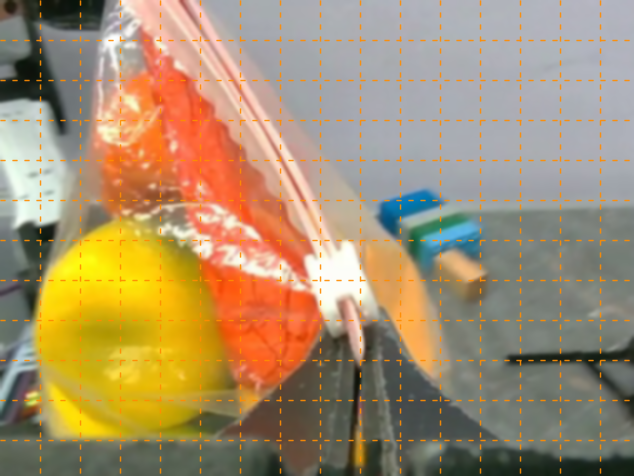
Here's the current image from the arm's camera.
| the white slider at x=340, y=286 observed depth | 13 cm |
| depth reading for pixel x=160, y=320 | 20 cm |
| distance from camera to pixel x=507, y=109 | 77 cm |
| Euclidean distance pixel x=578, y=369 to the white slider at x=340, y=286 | 48 cm |
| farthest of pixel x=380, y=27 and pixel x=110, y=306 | pixel x=380, y=27 |
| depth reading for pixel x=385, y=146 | 79 cm |
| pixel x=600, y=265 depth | 66 cm |
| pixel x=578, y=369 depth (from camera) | 55 cm |
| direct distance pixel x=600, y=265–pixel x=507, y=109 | 22 cm |
